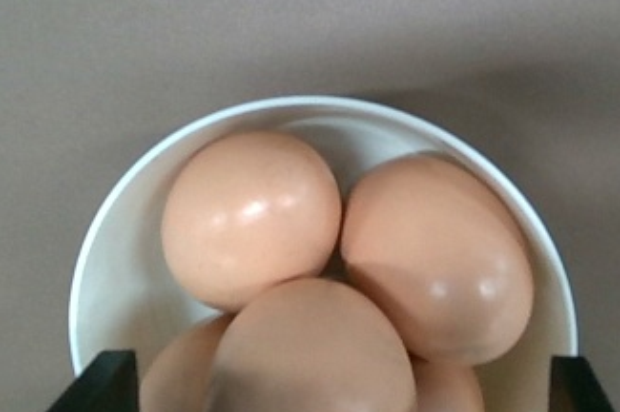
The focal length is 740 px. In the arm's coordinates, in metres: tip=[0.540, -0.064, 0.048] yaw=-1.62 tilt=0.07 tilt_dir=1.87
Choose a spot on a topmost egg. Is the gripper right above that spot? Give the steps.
Topmost egg: pixel (310, 409)
Spot straight below the gripper: (351, 374)
Gap right in the image ≈ -0.006 m
Gap up in the image ≈ 0.004 m
Image right, in the arm's axes = (cos(yaw), sin(yaw)) = (cos(-1.62), sin(-1.62)) = (-0.049, -0.999)
Image up, in the arm's axes = (-sin(yaw), cos(yaw)) = (0.999, -0.049)
Move = gap right · image right + gap up · image up = -0.006 · (-0.049, -0.999) + 0.004 · (0.999, -0.049) = (0.004, 0.006) m
Goal = tip + move = (0.540, -0.064) + (0.004, 0.006) = (0.544, -0.058) m
Distance to move = √(0.004² + 0.006²) = 0.007 m
Lined up (within 0.02 m)? 0.007 < 0.02, so yes
